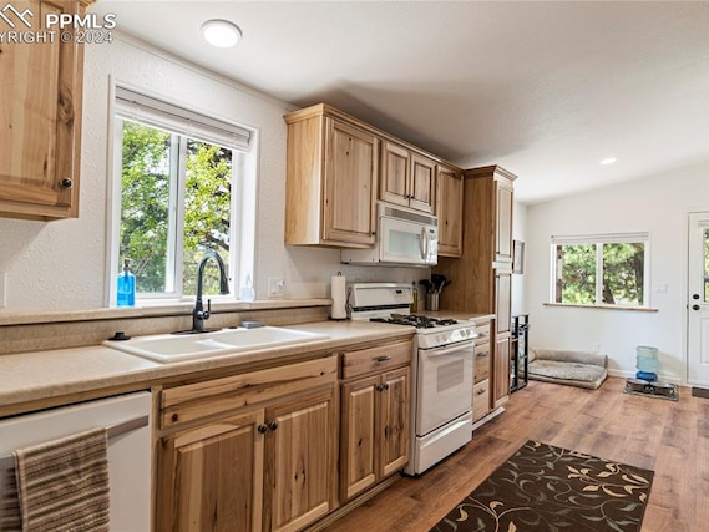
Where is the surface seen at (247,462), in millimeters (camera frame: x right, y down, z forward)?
(-424, 780, 1664)

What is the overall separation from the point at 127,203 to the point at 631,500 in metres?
3.21

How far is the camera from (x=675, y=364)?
5018mm

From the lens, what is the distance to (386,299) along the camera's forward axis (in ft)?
10.9

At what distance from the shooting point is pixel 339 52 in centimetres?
219

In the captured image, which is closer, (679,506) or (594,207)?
(679,506)

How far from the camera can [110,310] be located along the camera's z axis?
185cm

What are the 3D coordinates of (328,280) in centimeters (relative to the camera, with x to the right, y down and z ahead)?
(-19, 11, 299)

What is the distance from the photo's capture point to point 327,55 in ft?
7.24

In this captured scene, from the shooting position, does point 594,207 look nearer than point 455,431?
No

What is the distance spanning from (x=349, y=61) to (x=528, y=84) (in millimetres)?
1214

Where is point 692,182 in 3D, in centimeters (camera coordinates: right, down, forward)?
(406, -100, 499)

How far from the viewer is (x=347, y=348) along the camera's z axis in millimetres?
2157

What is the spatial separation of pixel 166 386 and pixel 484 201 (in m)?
3.17

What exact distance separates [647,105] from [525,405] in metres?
2.83

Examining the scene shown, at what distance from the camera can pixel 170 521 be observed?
1.43m

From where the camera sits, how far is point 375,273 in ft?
11.3

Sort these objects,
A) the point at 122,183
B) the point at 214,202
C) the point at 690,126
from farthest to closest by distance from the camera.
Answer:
the point at 690,126 → the point at 214,202 → the point at 122,183

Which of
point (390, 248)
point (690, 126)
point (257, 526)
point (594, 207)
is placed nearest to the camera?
point (257, 526)

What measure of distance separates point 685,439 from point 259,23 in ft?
13.8

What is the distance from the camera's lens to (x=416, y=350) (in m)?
2.61

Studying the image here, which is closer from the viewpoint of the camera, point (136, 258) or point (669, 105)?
point (136, 258)

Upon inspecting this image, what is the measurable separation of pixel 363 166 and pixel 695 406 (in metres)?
4.18
